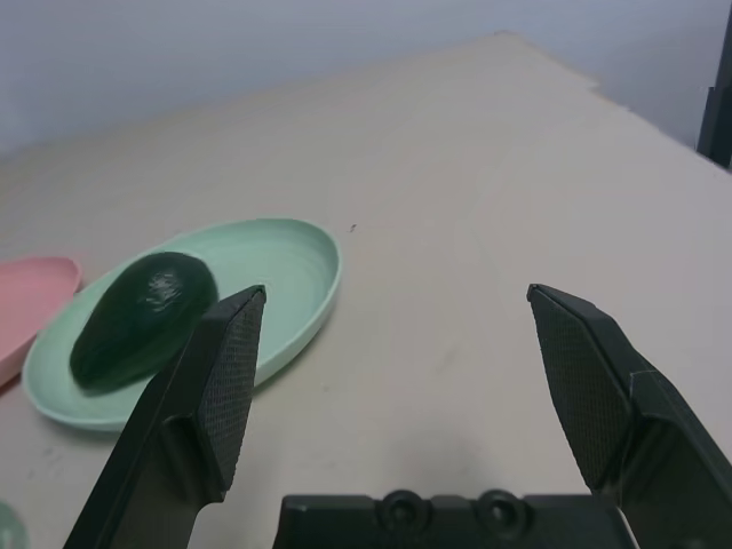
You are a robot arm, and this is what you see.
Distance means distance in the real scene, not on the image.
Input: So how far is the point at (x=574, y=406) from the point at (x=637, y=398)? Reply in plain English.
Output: It comes to 0.02m.
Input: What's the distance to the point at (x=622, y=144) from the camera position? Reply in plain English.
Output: Approximately 0.36m.
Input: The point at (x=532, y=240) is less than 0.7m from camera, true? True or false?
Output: True.
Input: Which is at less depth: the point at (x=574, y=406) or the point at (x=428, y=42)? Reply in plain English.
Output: The point at (x=574, y=406), it seems.
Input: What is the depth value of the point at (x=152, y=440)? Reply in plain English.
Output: Roughly 0.07m from the viewpoint.
